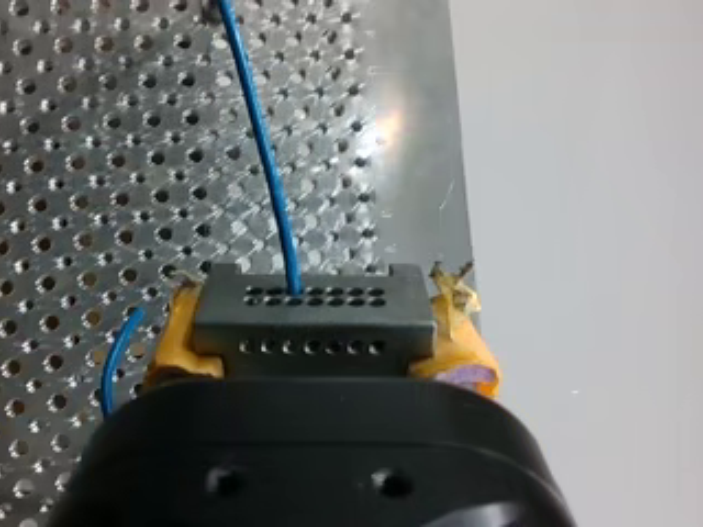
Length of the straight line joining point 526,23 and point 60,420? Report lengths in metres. Roughly 0.364 m.
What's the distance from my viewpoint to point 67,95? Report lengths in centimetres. Roughly 35.1 cm.
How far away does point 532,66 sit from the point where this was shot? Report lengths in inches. Roughly 16.9 in.
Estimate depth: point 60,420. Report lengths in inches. Roughly 13.3 in.
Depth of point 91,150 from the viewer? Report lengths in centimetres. Roughly 35.2 cm.
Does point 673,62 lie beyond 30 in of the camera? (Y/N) N.
